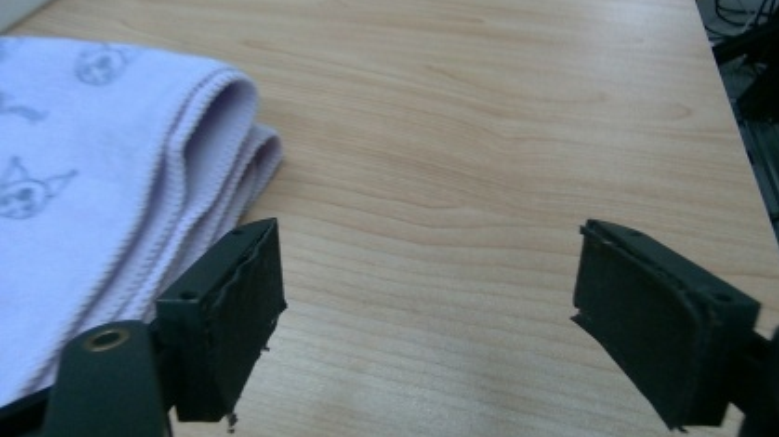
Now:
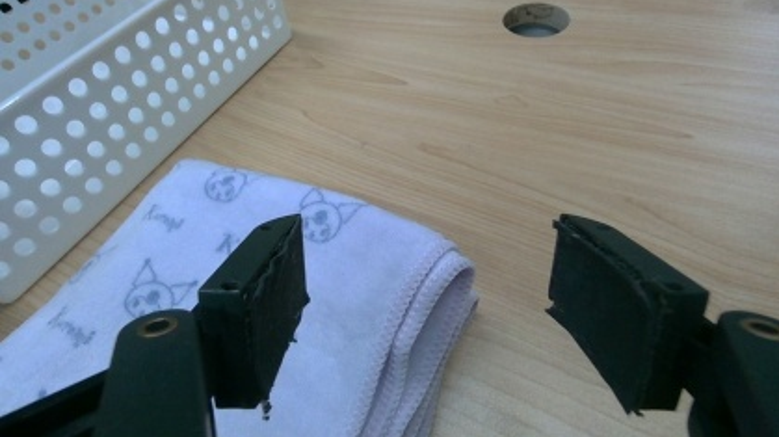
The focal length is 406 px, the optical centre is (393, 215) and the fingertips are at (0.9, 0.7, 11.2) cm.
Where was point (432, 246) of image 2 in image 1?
[210, 65]
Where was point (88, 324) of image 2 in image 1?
out of view
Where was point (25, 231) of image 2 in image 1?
out of view
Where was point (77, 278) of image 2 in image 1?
out of view
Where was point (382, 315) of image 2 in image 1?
[156, 124]
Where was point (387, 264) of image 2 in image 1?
[165, 85]
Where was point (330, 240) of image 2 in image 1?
[112, 80]
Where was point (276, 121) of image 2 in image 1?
[89, 31]
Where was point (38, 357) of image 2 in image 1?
out of view
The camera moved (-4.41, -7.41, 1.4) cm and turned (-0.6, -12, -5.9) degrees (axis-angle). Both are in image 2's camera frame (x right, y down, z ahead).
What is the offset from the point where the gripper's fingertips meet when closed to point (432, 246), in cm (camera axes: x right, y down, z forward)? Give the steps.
In image 1: (210, 65)
Lens distortion: small
Without the rotation = (210, 65) rotated by (0.6, 12, 5.9) degrees = (319, 57)
Parallax in y = 57 - 246 = -189 px
Pixels from centre = 57 - 215 = -158 px
Depth = (focal length * move down - pixels from centre * move ahead) / parallax = (406 * (-7.41) - (-158) * 1.4) / (-189) = (-3008.46 - (-221.2)) / (-189) = -2787.26 / (-189) = 14.7 cm
Right of the camera = (x - centre x) * depth / focal length = (432 - 393) * 14.7 / 406 = 1.4 cm
Down from the camera = (y - centre y) * depth / focal length = (246 - 215) * 14.7 / 406 = 1.1 cm
Offset = (right, down, depth) - fingertips = (1.4, 1.1, 14.7) - (0.9, 0.7, 11.2) = (0.5, 0.4, 3.5) cm
Between the fingers? no
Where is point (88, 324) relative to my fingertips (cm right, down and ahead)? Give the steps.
In image 1: out of view, so can't triangulate
Estimated depth: about 16.4 cm
Right of the camera: about -12.5 cm
Down from the camera: about 4.5 cm
Offset = (right, down, depth) - fingertips = (-12.5, 4.5, 16.4) - (0.9, 0.7, 11.2) = (-13.4, 3.8, 5.2) cm
Between the fingers? no
